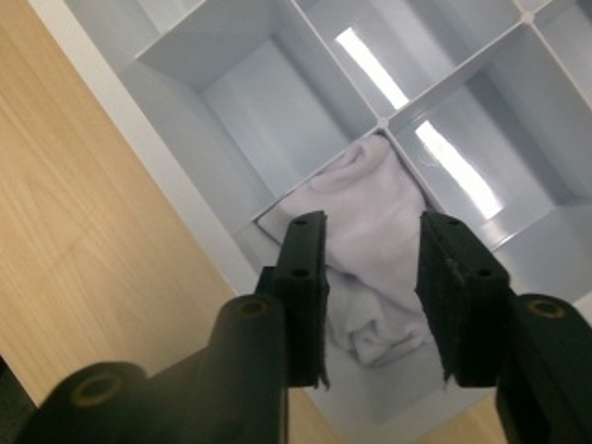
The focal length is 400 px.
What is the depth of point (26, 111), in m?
0.20
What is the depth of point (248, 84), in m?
0.19
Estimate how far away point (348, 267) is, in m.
0.14
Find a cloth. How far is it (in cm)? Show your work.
Pixel: (363, 191)
Edges: (317, 174), (426, 342)
Span in the image = sqrt((426 - 317)^2 + (342 - 174)^2) = 200 px
Real span ≈ 7.2 cm
Depth = focal length * real span / span in the image = 400 * 7.2 / 200 = 14.4 cm
